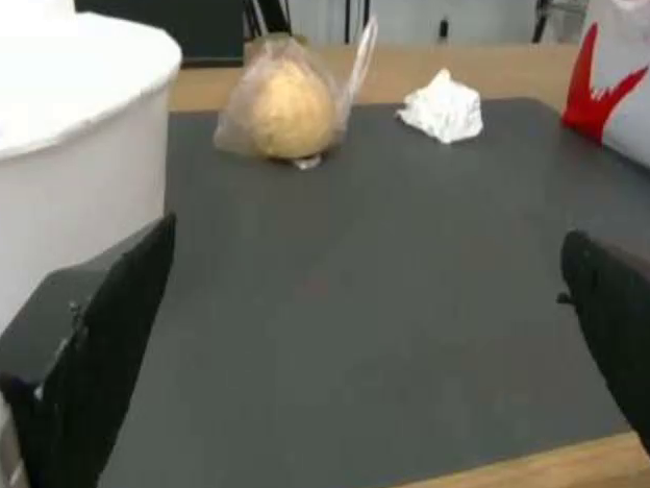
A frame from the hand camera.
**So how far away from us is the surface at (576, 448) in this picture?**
about 8.7 inches

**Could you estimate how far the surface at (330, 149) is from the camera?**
about 18.0 inches

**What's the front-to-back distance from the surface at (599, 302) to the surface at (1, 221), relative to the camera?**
about 3.6 inches

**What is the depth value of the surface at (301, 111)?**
about 16.5 inches

